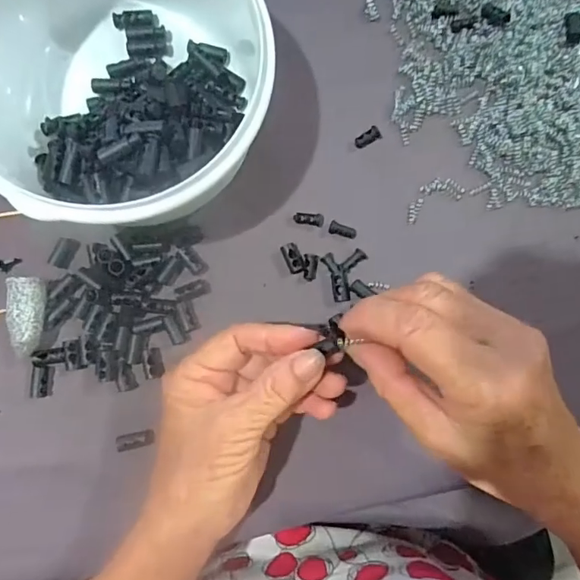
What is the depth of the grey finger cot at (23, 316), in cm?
28.1
